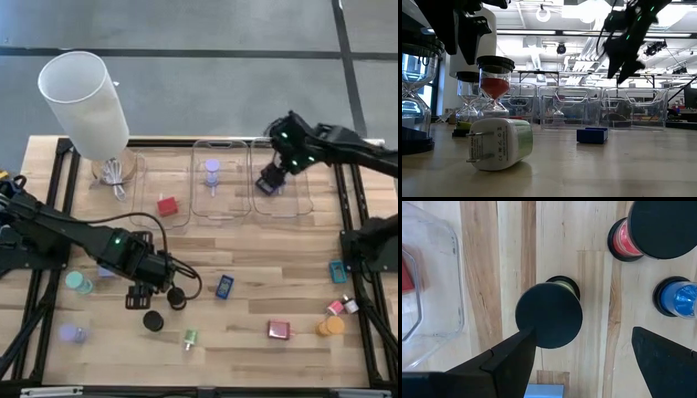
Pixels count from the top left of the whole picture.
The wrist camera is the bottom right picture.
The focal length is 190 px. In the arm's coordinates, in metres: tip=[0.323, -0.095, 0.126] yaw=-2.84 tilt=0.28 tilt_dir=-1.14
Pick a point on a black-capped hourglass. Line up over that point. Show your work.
Black-capped hourglass: pixel (549, 313)
Spot straight below the gripper: (583, 331)
Gap right in the picture ≈ -0.023 m
Gap up in the picture ≈ 0.012 m
Picture right, in the arm's axes = (cos(yaw), sin(yaw)) = (cos(-2.84), sin(-2.84)) = (-0.955, -0.297)
Picture up, in the arm's axes = (-sin(yaw), cos(yaw)) = (0.297, -0.955)
Move = gap right * picture right + gap up * picture up = -0.023 * (-0.955, -0.297) + 0.012 * (0.297, -0.955) = (0.026, -0.005) m
Goal = tip + move = (0.323, -0.095) + (0.026, -0.005) = (0.349, -0.100) m
Distance to move = sqrt(0.026^2 + (-0.005)^2) = 0.026 m
Lined up before the move (within 0.02 m)? 0.026 >= 0.02, so no
